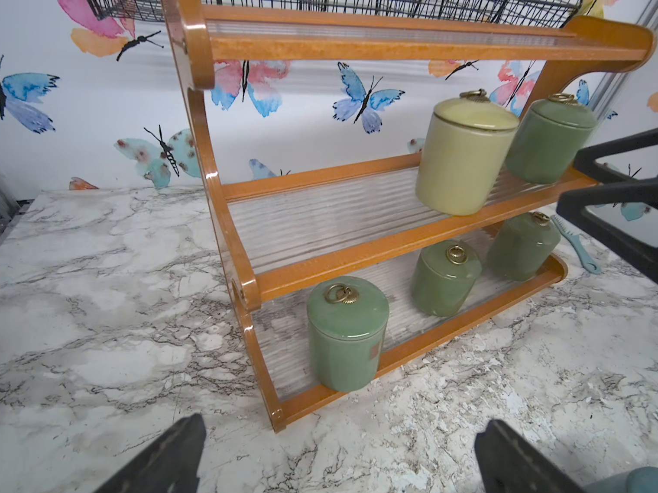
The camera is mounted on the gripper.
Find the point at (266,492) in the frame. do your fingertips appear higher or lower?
higher
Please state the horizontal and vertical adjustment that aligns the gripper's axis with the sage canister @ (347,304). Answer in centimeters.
0.9 centimeters to the right / 6.4 centimeters down
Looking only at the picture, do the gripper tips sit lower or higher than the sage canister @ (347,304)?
lower
